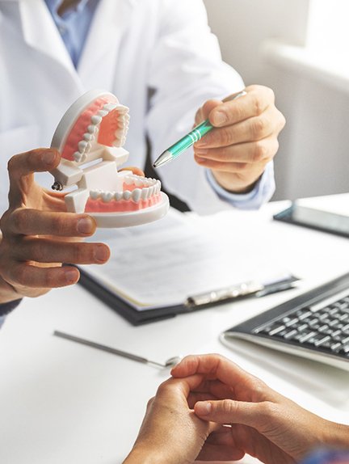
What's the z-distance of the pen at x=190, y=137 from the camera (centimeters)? That's 110.0 centimeters.
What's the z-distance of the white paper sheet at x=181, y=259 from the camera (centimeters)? That's 136.7 centimeters.
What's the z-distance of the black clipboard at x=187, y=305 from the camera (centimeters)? That's 123.7 centimeters.
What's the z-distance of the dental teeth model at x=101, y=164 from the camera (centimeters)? That's 99.5 centimeters.
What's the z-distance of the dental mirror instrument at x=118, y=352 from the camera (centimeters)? That's 114.3 centimeters.
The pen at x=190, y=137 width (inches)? I'd say 0.5 inches.
